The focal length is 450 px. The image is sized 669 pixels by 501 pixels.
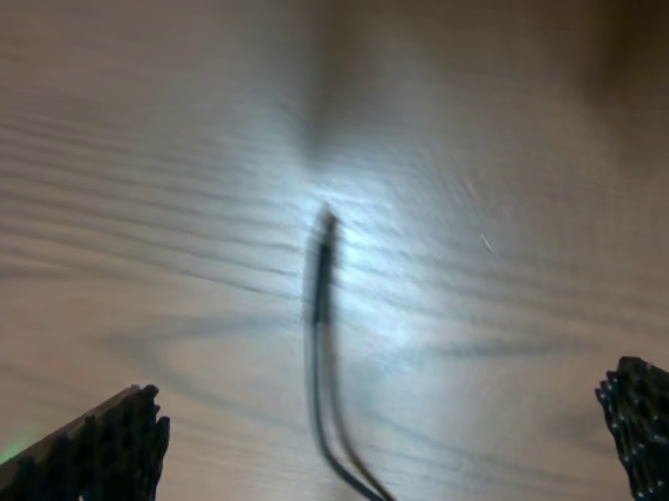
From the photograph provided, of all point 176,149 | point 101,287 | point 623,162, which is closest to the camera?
point 623,162

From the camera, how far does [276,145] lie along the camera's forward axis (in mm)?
146

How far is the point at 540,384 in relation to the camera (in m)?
0.174

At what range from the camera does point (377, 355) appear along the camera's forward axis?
18.0cm

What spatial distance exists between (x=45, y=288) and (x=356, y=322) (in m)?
0.129

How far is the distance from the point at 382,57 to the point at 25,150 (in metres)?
0.127

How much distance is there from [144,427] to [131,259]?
0.316ft

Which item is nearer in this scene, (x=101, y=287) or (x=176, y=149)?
(x=176, y=149)

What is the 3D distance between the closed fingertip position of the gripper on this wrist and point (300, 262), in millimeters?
79

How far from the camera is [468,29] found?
0.395 ft

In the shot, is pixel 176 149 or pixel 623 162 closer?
pixel 623 162

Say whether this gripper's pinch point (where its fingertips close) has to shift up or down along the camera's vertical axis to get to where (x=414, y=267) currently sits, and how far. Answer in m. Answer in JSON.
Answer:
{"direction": "up", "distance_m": 0.028}

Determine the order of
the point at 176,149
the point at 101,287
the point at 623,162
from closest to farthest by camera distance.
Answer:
1. the point at 623,162
2. the point at 176,149
3. the point at 101,287

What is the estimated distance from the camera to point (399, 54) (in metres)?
0.126

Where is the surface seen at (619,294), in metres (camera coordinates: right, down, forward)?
(0.099, 0.015, 0.150)

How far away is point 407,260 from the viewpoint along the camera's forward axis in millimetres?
157

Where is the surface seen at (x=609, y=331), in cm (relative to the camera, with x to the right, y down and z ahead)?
(10.0, 3.0, 15.7)

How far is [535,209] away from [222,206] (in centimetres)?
10.5

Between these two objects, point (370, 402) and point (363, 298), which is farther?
point (370, 402)

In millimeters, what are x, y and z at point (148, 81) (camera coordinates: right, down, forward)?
(-57, -52, 143)

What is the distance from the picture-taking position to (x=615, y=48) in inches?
4.56

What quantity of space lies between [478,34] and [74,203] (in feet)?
0.488

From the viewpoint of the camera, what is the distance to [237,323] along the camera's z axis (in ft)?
0.603

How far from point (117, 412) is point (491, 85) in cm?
12.2

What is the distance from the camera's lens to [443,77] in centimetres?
12.7

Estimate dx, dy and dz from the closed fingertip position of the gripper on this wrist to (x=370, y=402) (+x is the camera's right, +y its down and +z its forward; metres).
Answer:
(0.009, 0.031, 0.099)

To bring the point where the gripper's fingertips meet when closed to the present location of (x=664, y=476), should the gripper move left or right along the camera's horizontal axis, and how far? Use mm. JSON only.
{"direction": "right", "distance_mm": 44}
